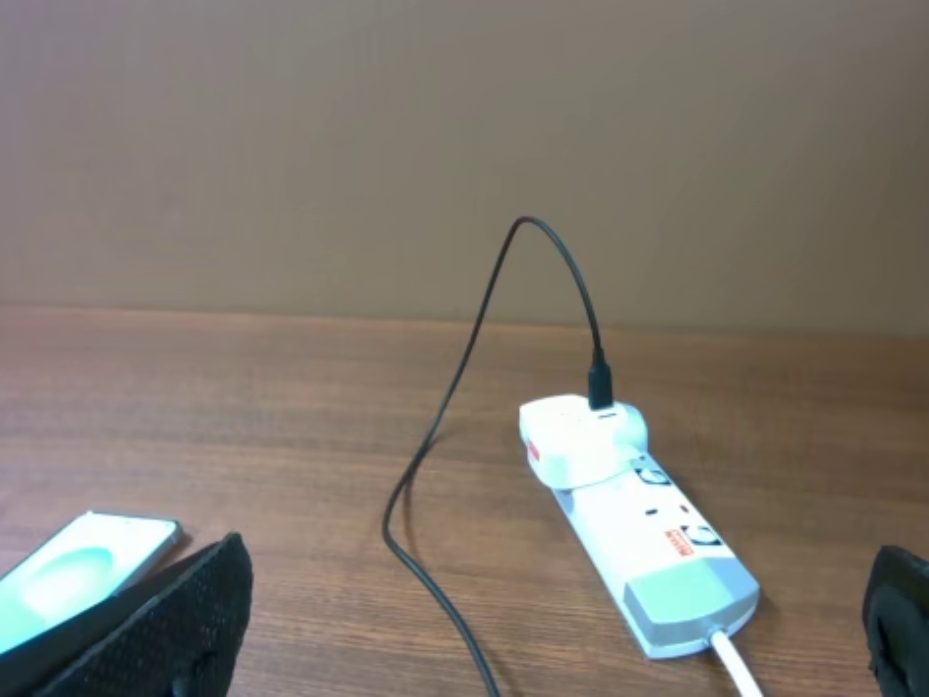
the phone distance from lens	0.350 m
L/R offset to the phone	Left: 0.251 m
